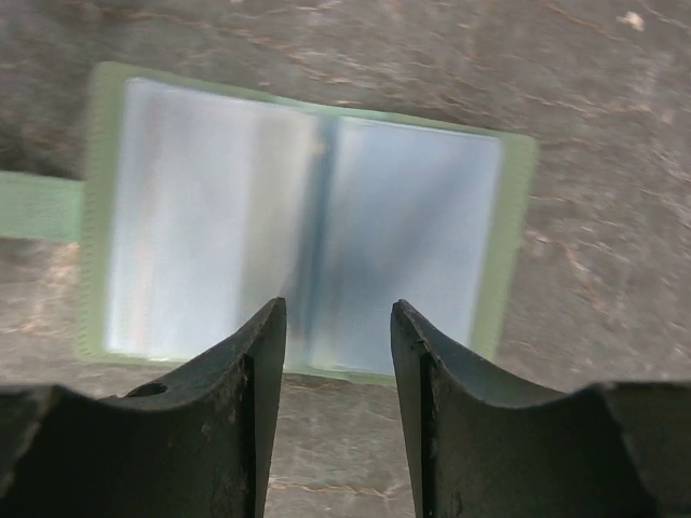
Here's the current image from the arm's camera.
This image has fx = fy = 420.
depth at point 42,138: 0.141 meters
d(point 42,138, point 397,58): 0.129 meters
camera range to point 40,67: 0.138 meters
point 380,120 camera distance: 0.164 meters
